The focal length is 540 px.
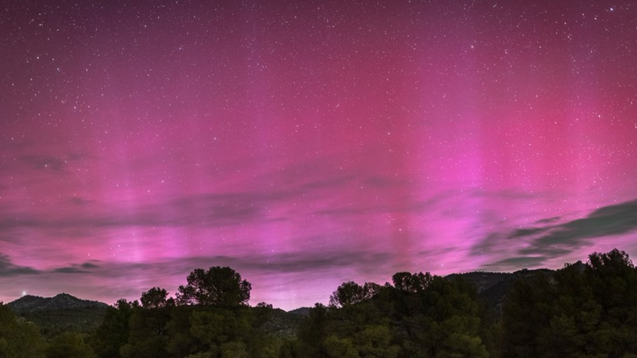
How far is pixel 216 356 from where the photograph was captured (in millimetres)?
61692

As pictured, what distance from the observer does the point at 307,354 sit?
205ft

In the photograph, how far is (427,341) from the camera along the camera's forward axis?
60142 mm

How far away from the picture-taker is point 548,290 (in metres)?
62.7

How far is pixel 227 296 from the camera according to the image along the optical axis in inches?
2739

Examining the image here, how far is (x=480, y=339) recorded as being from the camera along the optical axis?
59.5 metres

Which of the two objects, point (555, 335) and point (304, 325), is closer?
point (555, 335)

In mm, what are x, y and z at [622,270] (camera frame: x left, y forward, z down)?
(-33524, 60161, 10167)

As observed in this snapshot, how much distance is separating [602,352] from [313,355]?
29.7m

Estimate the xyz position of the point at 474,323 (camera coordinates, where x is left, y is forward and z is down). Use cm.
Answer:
(-1786, 6240, 1655)

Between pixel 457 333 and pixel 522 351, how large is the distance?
7943 mm

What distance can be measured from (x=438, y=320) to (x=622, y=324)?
19186 millimetres

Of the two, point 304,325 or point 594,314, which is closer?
point 594,314

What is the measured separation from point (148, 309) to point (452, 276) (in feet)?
134

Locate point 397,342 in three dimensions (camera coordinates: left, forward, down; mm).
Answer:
(-9027, 62136, 18678)

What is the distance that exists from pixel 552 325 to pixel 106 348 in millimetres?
60040

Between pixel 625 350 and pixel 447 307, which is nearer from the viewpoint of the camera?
pixel 625 350

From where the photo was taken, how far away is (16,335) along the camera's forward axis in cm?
5754

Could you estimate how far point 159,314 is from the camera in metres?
72.7

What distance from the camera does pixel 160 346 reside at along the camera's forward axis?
227ft

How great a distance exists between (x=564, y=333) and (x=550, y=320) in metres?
3.59
